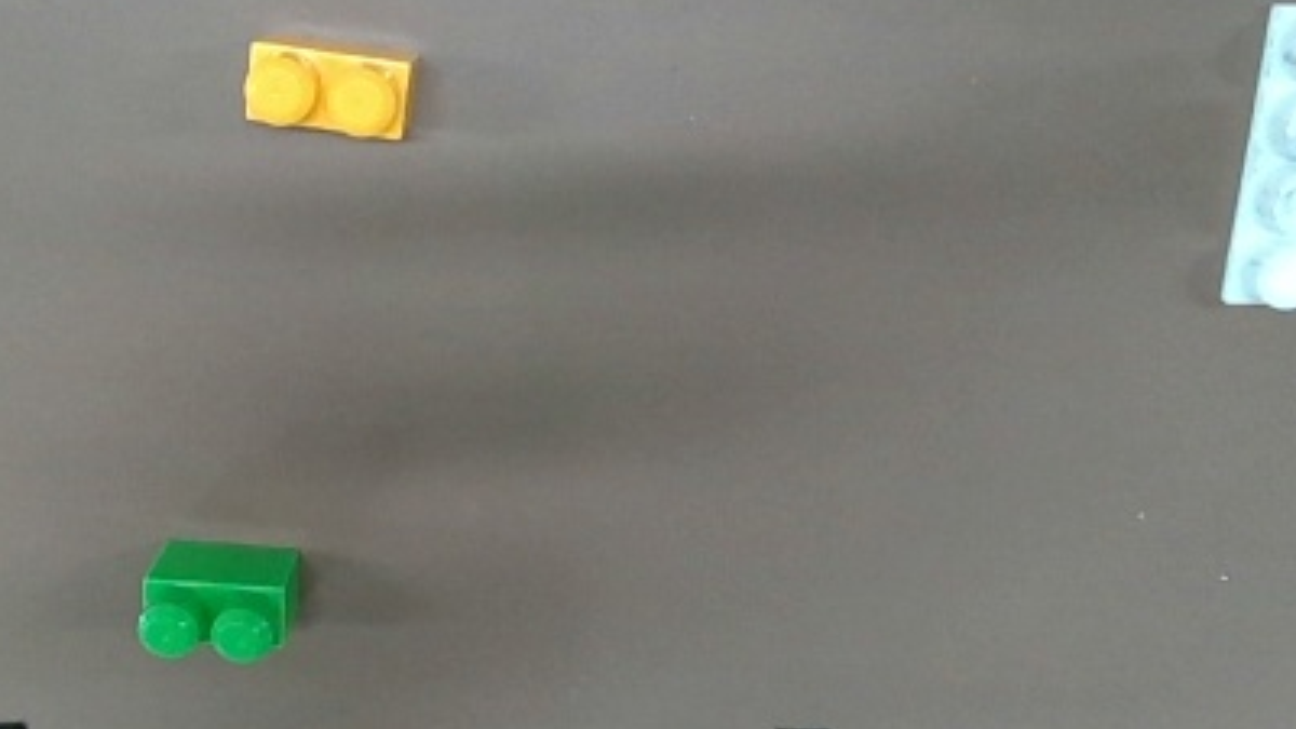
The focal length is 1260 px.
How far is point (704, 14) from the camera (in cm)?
51.4
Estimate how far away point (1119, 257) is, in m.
0.54
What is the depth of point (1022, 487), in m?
0.57
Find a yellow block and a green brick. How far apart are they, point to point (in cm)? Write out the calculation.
Yellow block: at (351, 92), depth ≈ 48.3 cm
Green brick: at (228, 594), depth ≈ 54.9 cm
Offset across the image ≈ 21.8 cm
Depth offset = 54.9 - 48.3 = 6.6 cm
Straight-line distance = √(offset across the image² + depth offset²) = √(21.8² + 6.6²) = 22.8 cm
